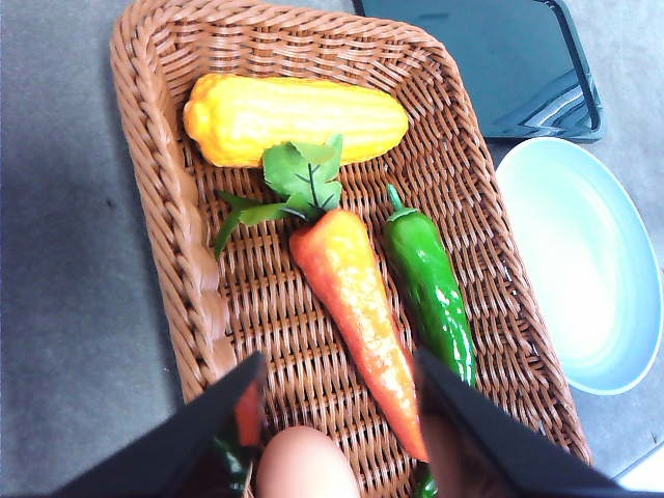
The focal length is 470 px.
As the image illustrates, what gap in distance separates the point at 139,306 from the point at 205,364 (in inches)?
2.80

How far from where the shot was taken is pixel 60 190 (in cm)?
22.5

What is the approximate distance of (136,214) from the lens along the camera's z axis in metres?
0.24

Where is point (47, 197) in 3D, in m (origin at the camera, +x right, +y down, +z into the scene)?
(-0.139, -0.024, 0.221)

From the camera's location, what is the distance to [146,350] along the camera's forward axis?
224 millimetres

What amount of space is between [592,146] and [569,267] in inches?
5.85

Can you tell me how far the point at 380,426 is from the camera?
0.26 meters

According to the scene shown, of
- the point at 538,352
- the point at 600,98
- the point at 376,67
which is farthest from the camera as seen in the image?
the point at 600,98

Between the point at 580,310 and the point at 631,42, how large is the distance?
0.38 metres

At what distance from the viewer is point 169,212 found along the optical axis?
7.13 inches

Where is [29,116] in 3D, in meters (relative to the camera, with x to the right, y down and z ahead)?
(-0.151, -0.063, 0.227)

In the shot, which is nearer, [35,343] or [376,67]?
[35,343]

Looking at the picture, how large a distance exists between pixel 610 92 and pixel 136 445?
57.1cm

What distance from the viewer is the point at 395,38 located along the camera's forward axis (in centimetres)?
27.4

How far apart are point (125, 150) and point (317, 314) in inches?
5.20

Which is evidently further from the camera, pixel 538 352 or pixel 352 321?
pixel 538 352

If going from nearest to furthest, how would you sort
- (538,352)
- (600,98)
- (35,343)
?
(35,343)
(538,352)
(600,98)

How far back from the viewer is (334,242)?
231 mm

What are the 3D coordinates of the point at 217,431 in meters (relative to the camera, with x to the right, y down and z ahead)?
(-0.024, 0.034, 0.087)

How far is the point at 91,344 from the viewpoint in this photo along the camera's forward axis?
0.701 feet

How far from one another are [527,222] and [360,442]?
22.2 cm

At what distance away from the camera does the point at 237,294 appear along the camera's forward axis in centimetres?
24.2

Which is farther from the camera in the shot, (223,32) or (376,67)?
(376,67)
